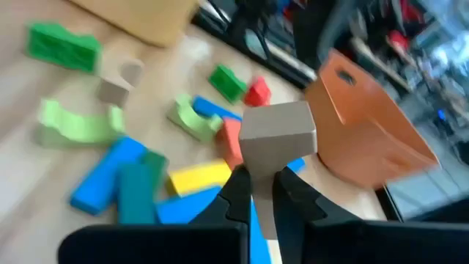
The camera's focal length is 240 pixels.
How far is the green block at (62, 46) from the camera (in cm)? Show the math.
Physical span: about 3.7 cm
Endpoints: (57, 64), (67, 31)
Span in the image = sqrt((67 - 57)^2 + (64 - 31)^2) = 34 px
Distance = focal length * physical span / span in the image = 240 * 3.7 / 34 = 26.1 cm
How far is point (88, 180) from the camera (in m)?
0.19
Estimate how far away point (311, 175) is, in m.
0.39
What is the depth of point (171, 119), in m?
0.30
